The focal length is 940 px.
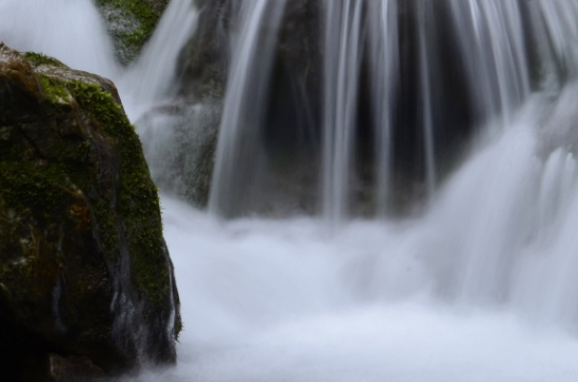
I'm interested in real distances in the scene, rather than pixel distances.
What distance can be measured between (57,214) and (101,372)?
518 millimetres

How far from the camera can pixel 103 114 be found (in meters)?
3.04

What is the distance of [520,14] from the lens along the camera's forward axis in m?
5.47

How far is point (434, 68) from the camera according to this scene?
17.3 feet

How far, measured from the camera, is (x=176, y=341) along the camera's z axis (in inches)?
132

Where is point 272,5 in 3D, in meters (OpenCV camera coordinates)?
(-0.10, -1.09, 5.53)

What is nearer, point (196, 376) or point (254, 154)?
point (196, 376)

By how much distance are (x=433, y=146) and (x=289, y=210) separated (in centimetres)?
83

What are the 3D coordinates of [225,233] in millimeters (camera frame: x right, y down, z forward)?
(-335, 224, 4930)

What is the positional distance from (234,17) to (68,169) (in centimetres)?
305

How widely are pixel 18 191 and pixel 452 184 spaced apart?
2.74m

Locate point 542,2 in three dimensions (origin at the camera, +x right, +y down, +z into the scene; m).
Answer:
(1.43, -1.08, 5.53)

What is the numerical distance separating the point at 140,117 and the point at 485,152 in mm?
1942

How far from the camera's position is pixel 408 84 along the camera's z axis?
5.24m

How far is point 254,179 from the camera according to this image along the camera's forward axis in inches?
204

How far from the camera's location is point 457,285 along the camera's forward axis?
434 centimetres

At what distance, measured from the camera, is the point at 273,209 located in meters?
5.08

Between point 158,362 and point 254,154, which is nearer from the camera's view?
point 158,362

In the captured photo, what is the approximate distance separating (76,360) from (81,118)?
743 millimetres

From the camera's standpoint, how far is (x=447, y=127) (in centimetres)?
517

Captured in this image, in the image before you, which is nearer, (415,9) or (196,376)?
(196,376)
